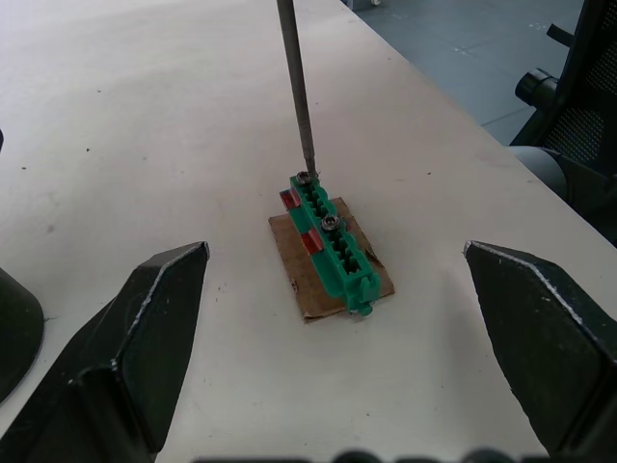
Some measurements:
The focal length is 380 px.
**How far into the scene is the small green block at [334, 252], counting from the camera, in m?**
0.103 m

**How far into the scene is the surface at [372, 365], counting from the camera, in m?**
0.097 m

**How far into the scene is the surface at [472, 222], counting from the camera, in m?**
0.124 m

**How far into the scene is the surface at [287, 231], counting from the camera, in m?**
0.125 m

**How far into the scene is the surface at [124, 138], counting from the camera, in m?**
0.167 m

